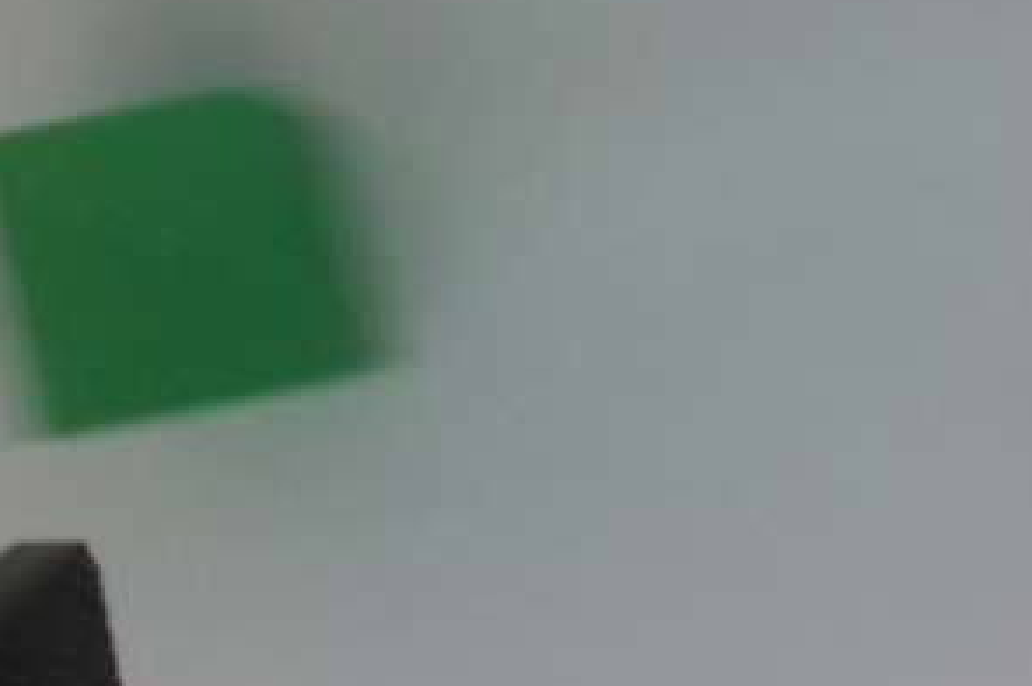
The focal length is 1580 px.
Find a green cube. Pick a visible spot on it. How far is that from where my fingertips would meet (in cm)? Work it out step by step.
Where the fingertips would meet: pixel (716, 655), depth ≈ 11.9 cm
Green cube: pixel (169, 222), depth ≈ 25.0 cm
Ahead = object depth - fingertip depth = 25.0 - 11.9 = 13.1 cm
Right of the fingertips ≈ -8.2 cm
Down from the fingertips ≈ -3.4 cm
Straight-line distance = √(ahead² + right² + down²) = √(13.1² + (-8.2)² + (-3.4)²) = 15.8 cm
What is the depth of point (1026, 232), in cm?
29.8
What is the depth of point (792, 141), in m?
0.30
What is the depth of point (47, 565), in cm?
11.6
